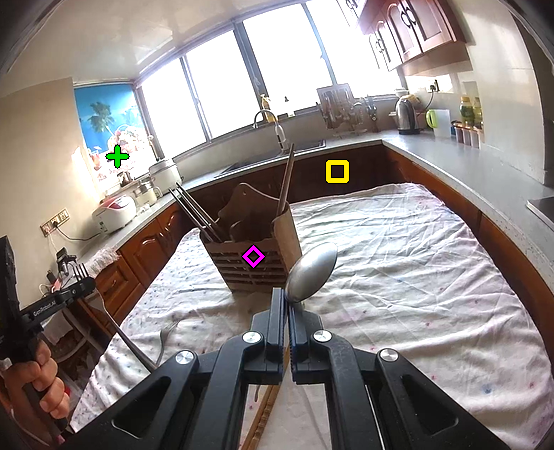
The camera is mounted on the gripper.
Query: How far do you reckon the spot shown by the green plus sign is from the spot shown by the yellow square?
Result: 6.4 ft.
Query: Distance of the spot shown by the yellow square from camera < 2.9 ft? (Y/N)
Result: N.
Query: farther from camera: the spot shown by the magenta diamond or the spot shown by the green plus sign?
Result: The spot shown by the green plus sign.
